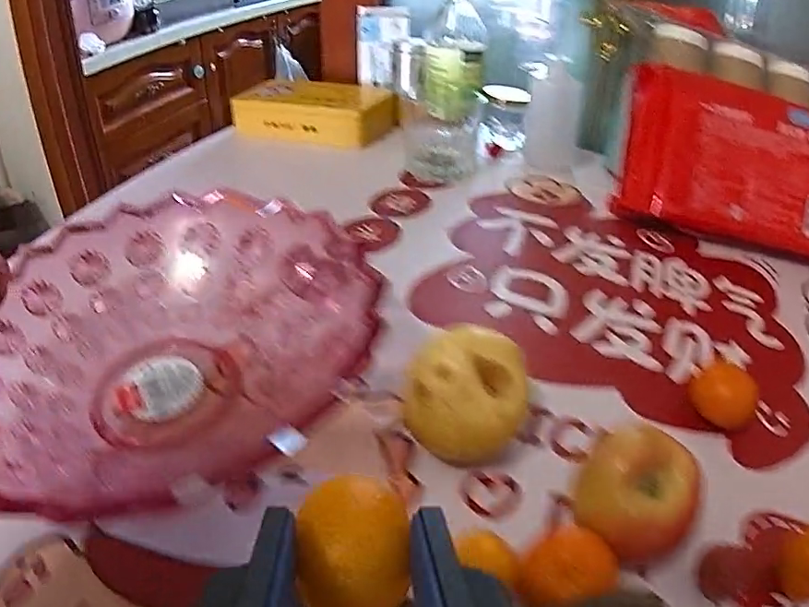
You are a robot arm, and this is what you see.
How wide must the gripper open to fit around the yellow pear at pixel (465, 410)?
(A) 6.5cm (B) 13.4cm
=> (A) 6.5cm
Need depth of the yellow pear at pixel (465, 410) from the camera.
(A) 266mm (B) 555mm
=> (A) 266mm
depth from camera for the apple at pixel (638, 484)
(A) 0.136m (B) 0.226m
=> (B) 0.226m
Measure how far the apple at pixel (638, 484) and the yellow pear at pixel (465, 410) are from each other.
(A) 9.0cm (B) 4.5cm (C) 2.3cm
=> (A) 9.0cm
